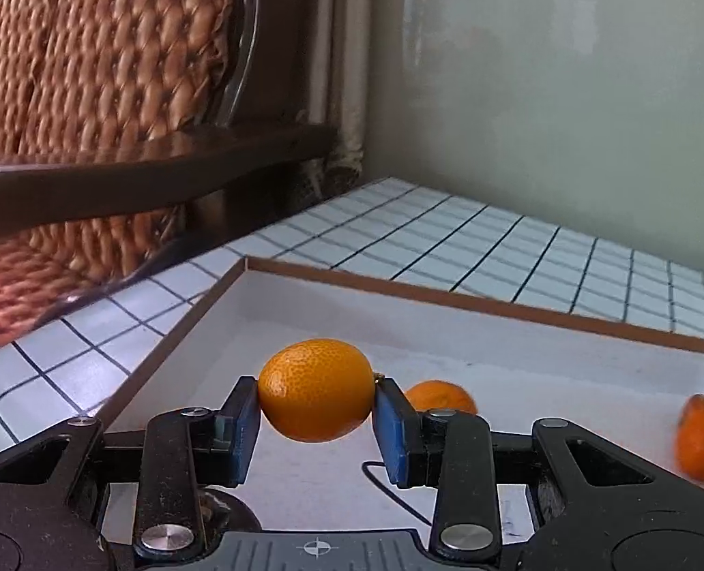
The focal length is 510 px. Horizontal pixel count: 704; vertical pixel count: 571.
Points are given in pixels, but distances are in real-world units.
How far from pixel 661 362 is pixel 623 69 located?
38.9 cm

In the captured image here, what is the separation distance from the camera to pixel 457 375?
295mm

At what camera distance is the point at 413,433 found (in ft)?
0.34

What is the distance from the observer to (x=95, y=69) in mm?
642

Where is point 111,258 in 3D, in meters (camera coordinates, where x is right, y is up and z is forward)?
(-0.331, 0.036, 0.649)

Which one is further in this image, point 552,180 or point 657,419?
point 552,180

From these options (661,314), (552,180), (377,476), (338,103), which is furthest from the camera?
(338,103)

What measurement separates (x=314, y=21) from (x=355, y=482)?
0.59 m

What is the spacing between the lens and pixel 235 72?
54.8 centimetres

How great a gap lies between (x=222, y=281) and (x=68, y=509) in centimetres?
22.9

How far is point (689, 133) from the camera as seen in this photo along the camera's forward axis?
47.6 cm

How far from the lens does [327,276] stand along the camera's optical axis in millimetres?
309

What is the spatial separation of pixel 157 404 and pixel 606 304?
36.3 cm

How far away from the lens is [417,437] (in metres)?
0.10

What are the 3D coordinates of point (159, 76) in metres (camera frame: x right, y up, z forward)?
(-0.240, 0.263, 0.572)

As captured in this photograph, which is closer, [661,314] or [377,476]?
[377,476]

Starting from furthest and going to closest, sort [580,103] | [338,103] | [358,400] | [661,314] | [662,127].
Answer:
1. [338,103]
2. [580,103]
3. [662,127]
4. [661,314]
5. [358,400]

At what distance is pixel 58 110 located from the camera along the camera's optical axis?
2.282 feet

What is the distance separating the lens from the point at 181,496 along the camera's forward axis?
0.07 metres

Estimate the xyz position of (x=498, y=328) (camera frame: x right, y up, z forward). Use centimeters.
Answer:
(8.7, -2.6, 29.5)

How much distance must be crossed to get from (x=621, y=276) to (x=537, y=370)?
0.23 m

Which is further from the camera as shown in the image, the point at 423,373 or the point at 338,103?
the point at 338,103

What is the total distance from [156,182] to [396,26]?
1.320 ft
